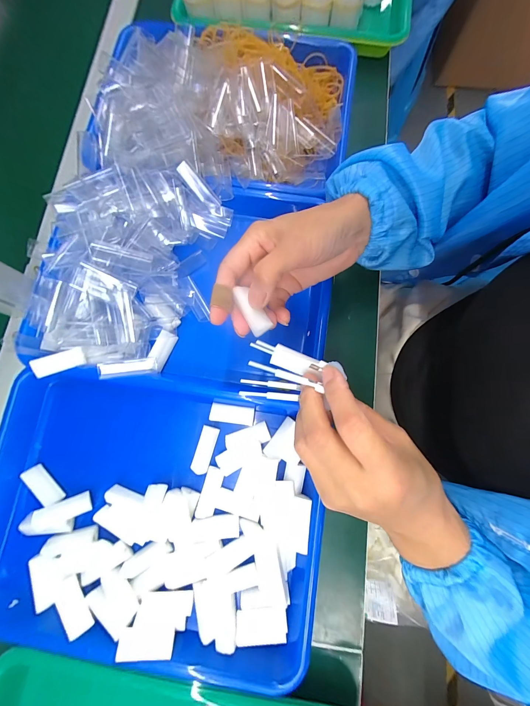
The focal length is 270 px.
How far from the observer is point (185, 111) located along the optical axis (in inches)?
11.82

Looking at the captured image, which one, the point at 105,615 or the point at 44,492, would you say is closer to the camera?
the point at 105,615

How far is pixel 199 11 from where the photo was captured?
0.381 m

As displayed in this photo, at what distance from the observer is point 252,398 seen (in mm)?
270

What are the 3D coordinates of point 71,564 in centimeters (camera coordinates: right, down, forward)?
(-18.4, 20.2, 25.7)

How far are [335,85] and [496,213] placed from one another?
1.014ft

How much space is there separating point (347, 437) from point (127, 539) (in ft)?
0.806

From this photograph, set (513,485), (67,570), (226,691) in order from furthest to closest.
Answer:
(67,570) → (226,691) → (513,485)

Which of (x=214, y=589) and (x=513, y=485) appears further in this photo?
(x=214, y=589)

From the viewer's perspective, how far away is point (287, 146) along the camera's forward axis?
1.139 ft

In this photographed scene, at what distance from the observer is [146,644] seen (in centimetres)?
23.7

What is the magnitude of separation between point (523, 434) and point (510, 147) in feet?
0.739

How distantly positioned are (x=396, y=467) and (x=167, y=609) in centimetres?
25.8

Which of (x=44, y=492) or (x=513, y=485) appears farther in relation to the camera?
(x=44, y=492)

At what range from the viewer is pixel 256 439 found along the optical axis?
0.924 ft

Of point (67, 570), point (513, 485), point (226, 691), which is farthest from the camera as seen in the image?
point (67, 570)

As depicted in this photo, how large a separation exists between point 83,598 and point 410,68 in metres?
1.628

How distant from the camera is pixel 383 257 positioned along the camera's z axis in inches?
9.88

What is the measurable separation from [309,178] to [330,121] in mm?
110

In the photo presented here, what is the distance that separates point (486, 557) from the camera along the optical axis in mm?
189

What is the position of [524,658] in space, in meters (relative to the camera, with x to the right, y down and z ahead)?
(0.176, 0.208, 0.183)

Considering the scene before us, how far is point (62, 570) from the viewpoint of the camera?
256mm

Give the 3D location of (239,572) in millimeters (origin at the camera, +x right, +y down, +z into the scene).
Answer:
(-24, 207, 254)
